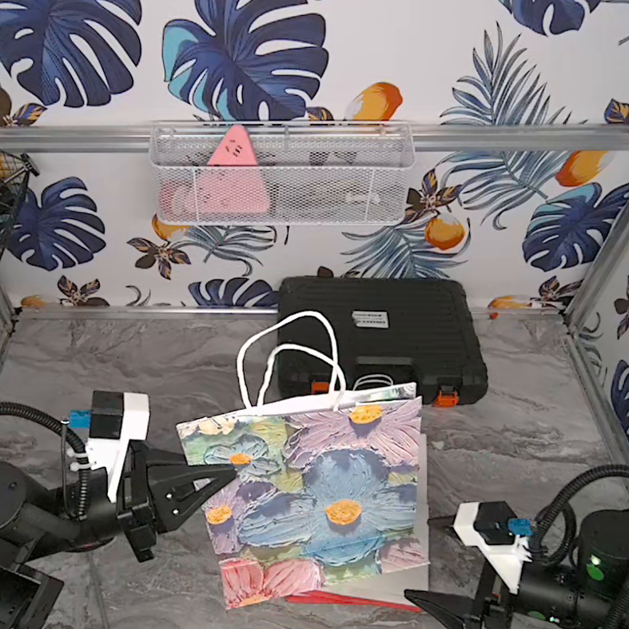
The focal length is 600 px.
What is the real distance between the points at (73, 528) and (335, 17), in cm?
74.7
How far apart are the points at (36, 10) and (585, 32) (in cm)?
76.6
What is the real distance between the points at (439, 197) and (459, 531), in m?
0.647
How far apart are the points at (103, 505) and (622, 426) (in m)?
1.018
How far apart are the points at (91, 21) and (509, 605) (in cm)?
89.6
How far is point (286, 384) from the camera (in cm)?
104.5
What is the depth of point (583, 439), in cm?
104.9
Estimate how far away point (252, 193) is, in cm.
89.2
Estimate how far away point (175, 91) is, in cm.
91.4
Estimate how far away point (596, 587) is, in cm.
51.6
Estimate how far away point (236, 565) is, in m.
0.632
